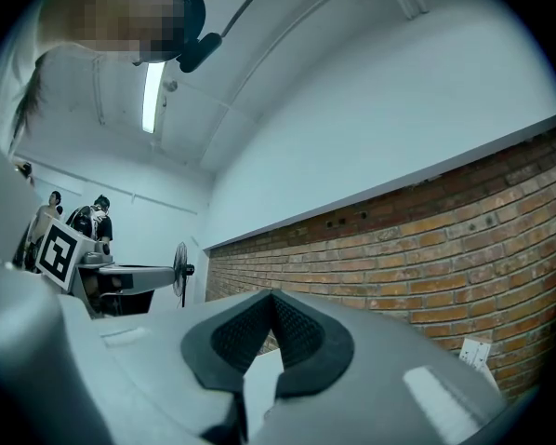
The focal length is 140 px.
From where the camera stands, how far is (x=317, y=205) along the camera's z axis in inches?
28.61

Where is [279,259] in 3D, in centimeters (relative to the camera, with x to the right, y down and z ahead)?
(1.1, 27.8, 104.6)

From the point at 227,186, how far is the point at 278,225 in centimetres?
143.6

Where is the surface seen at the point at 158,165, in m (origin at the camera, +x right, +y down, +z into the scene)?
(-2.458, -1.174, 2.217)

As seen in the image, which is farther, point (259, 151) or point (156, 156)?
point (156, 156)

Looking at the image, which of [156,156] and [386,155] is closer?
[386,155]

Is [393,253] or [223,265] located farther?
[223,265]

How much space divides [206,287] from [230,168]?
7.104 feet

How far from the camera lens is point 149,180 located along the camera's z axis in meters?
2.061

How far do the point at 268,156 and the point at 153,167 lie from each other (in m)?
2.621

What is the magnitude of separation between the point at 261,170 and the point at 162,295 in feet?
8.497

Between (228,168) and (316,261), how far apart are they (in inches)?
88.27

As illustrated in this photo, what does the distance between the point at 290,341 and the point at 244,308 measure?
4.2cm

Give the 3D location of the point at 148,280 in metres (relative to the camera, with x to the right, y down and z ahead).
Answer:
(-0.165, 0.076, 0.133)

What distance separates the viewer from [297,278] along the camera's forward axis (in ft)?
2.868

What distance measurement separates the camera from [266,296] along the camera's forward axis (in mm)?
102

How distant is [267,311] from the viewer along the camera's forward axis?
102mm

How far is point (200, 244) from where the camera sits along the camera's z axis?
251.6 cm

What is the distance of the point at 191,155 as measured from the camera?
2.492 meters

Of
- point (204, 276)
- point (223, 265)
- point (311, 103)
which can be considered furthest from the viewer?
point (204, 276)

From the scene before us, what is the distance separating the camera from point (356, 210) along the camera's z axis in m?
0.692

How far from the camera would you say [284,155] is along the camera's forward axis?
107.3 centimetres

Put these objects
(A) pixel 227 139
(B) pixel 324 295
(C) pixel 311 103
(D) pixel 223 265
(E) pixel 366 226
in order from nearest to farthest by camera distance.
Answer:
1. (E) pixel 366 226
2. (B) pixel 324 295
3. (C) pixel 311 103
4. (D) pixel 223 265
5. (A) pixel 227 139
